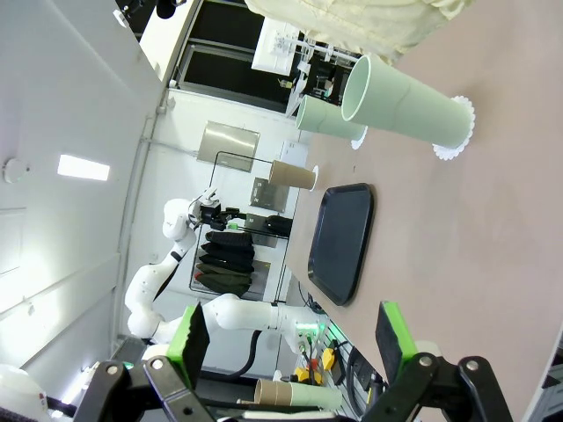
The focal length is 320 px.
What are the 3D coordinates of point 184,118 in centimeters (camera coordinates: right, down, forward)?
(-144.2, -150.5, 429.9)

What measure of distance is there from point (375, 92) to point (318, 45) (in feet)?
11.254

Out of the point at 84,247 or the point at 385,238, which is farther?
the point at 84,247

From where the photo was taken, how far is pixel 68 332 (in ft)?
8.720

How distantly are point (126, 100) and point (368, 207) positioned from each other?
3.371 metres

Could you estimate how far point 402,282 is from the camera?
459 mm

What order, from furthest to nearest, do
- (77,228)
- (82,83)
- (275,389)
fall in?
(77,228)
(82,83)
(275,389)

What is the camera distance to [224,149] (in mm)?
4421

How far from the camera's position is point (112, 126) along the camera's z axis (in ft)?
9.575

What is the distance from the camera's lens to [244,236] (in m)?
4.371

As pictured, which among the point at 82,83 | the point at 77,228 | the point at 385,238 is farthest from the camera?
the point at 77,228

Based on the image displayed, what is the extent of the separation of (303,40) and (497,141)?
3.506 m

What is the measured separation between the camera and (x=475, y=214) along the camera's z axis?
33.0cm

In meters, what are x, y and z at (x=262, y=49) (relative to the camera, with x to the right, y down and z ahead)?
(-0.221, -1.791, 2.971)

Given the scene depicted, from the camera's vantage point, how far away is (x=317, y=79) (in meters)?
3.086

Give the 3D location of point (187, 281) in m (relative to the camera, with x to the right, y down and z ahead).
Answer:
(-1.396, 0.869, 4.439)

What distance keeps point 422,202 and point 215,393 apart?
18.401 ft

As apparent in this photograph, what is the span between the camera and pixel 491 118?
1.044ft

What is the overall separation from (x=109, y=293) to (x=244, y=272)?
1.904 meters

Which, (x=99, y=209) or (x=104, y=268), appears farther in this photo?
(x=104, y=268)

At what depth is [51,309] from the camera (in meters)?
2.226

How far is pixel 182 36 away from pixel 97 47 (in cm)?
219.8
